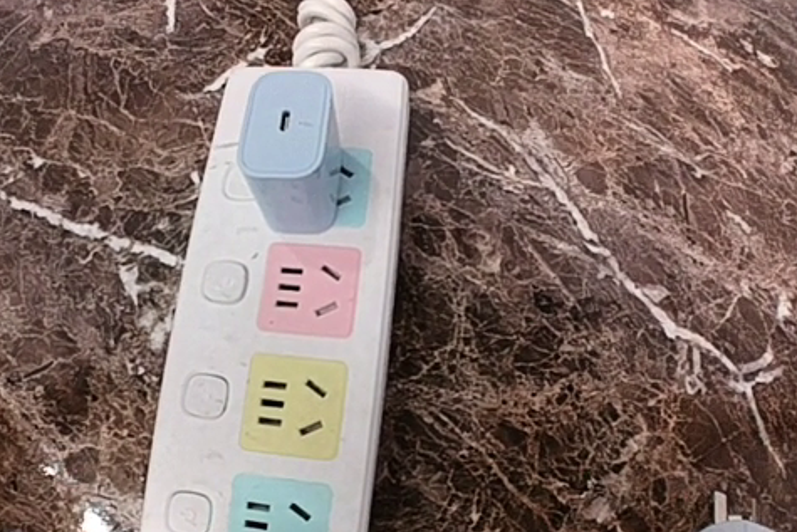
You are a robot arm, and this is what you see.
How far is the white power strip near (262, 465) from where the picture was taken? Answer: It's about 190 millimetres away.
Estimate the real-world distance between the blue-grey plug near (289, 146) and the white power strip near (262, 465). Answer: Approximately 104 millimetres.
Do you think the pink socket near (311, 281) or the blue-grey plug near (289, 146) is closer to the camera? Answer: The blue-grey plug, it seems.
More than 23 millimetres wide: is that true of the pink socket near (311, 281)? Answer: Yes
